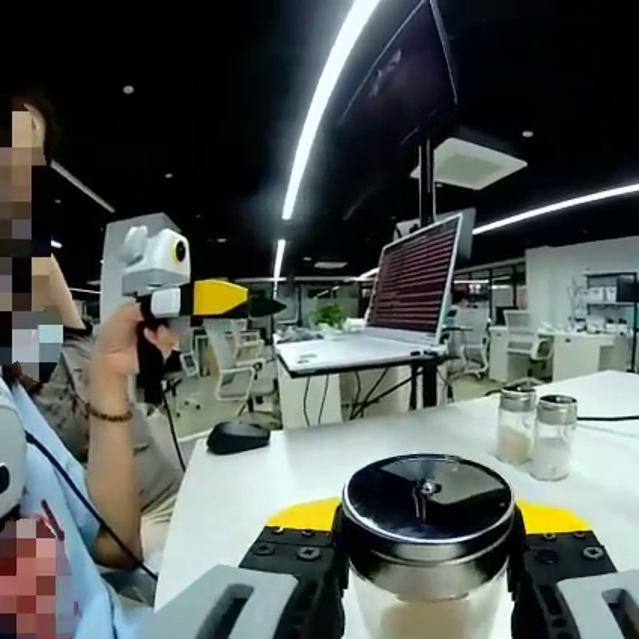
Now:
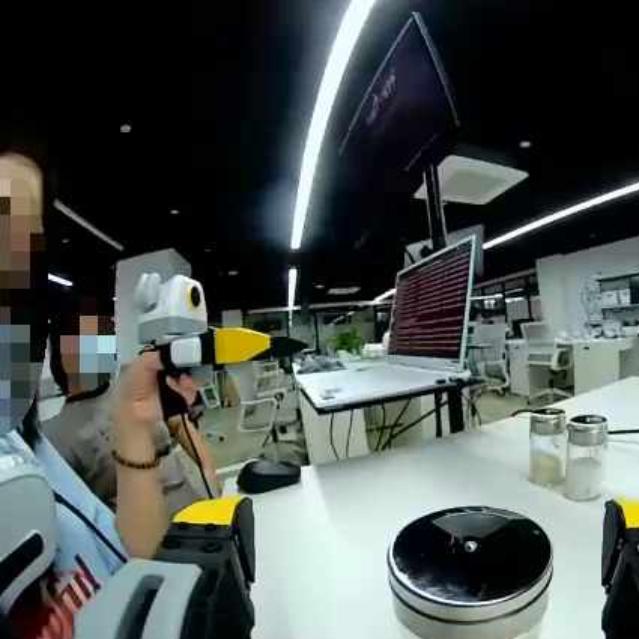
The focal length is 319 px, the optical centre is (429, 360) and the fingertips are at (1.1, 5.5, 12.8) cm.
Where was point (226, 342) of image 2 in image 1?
[205, 293]
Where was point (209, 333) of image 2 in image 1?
[190, 284]
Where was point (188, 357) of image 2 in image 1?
[167, 307]
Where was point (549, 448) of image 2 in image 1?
[518, 426]
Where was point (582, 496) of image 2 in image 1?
[548, 476]
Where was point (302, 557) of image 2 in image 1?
[264, 514]
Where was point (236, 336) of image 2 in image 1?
[216, 287]
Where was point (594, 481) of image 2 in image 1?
[561, 462]
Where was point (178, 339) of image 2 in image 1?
[159, 290]
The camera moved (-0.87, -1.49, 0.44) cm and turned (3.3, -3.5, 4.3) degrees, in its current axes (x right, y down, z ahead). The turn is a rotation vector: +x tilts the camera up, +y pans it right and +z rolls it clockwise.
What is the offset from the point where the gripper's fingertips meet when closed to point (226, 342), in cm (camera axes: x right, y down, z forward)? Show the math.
In image 1: (205, 293)
Lens distortion: too large to triangulate
Depth by eye ≈ 21.3 cm
Right of the camera ≈ -15.9 cm
Down from the camera ≈ -1.4 cm
Offset = (right, down, depth) - fingertips = (-15.9, -1.4, 21.3) - (1.1, 5.5, 12.8) = (-17.0, -6.9, 8.5) cm
If I closed now, would that point be between the fingertips? no
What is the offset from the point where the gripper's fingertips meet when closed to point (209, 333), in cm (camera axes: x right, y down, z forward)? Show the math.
In image 1: (190, 284)
Lens distortion: too large to triangulate
Depth by eye ≈ 21.2 cm
Right of the camera ≈ -17.7 cm
Down from the camera ≈ -2.2 cm
Offset = (right, down, depth) - fingertips = (-17.7, -2.2, 21.2) - (1.1, 5.5, 12.8) = (-18.8, -7.7, 8.4) cm
If I closed now, would that point be between the fingertips? no
